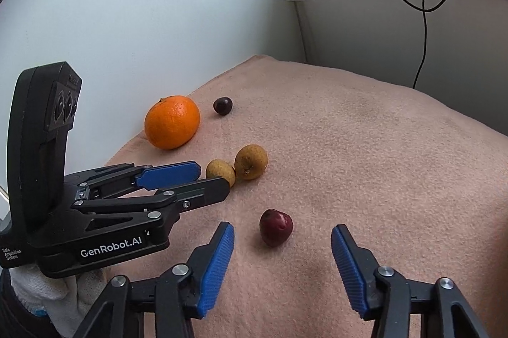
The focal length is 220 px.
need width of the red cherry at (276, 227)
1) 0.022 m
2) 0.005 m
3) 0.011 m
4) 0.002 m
1)
